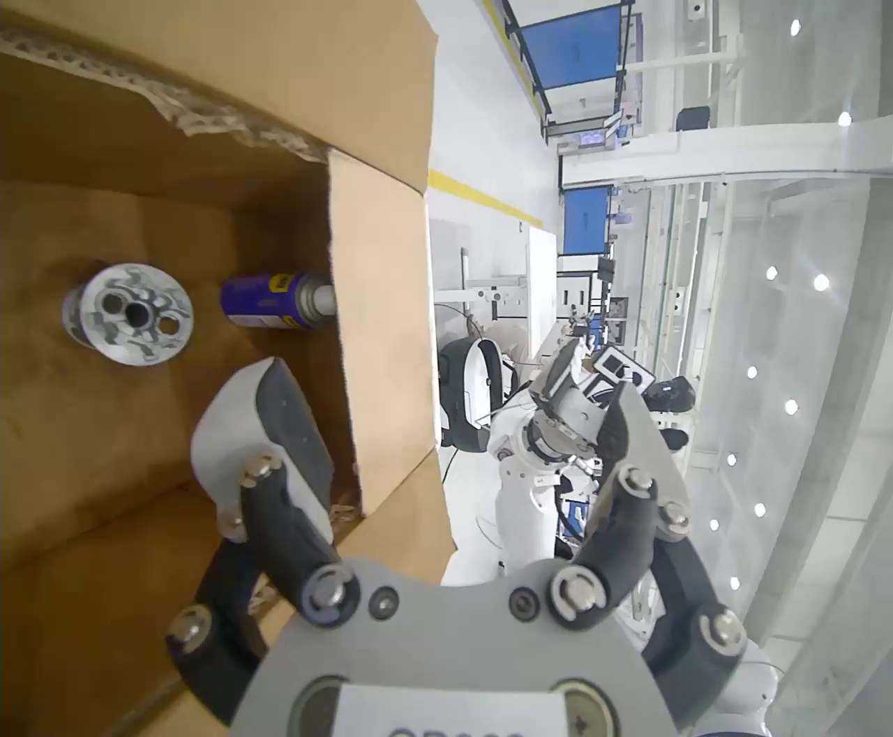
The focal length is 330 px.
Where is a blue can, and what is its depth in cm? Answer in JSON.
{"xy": [271, 301], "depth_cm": 24.6}
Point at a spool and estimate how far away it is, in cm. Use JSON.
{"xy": [128, 322], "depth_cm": 18.7}
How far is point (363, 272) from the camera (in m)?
0.210
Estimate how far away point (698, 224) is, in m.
5.708
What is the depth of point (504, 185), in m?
3.391
